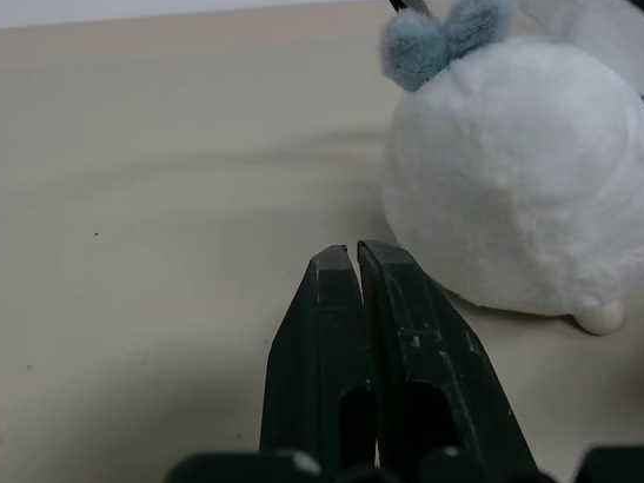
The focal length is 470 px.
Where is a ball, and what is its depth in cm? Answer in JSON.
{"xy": [529, 176], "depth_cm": 11.2}
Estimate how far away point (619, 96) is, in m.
0.113
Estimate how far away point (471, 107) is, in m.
0.116
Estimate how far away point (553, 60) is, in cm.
11.3
